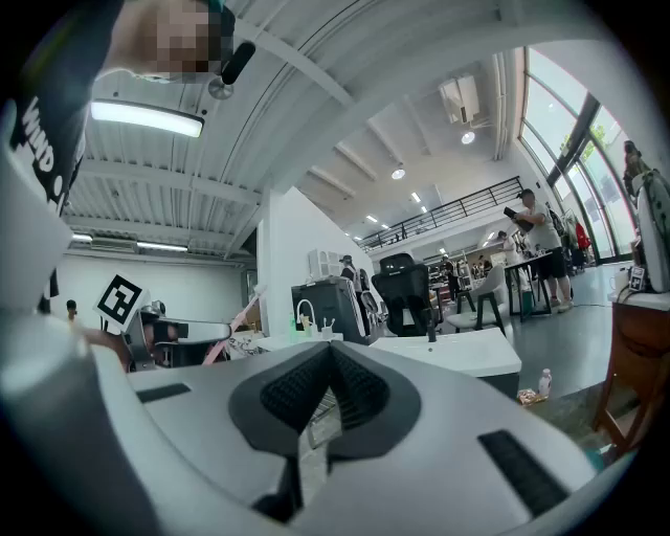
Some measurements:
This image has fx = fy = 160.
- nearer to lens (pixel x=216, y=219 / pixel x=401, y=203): pixel x=216, y=219
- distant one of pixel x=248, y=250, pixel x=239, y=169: pixel x=248, y=250
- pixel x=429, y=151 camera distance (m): 4.53
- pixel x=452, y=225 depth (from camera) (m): 4.57
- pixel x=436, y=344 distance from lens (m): 0.66
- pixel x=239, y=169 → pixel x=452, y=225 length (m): 6.02
